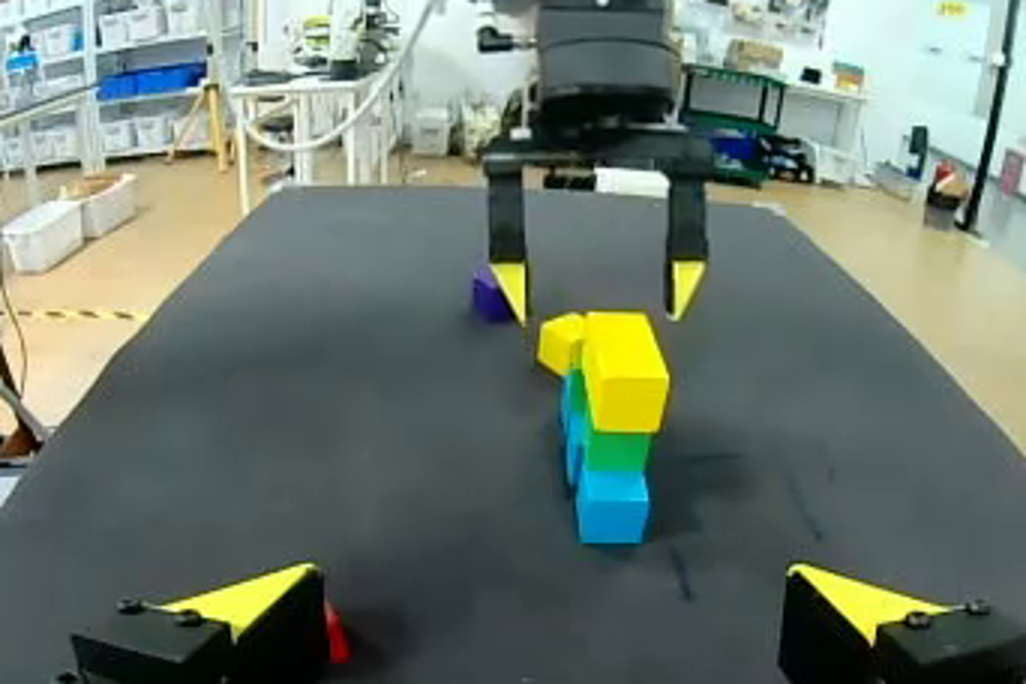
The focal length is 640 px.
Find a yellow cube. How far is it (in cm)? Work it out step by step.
Pixel: (628, 382)
Edges: (586, 373), (667, 373)
Apparent size = 667 - 586 = 81 px
Actual size: about 3.5 cm
Depth = focal length * actual size / apparent size = 640 * 3.5 / 81 = 27.7 cm
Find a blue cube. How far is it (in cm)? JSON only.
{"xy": [613, 502], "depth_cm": 28.9}
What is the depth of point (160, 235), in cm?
248.4
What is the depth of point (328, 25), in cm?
192.2
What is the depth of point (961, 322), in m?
2.419
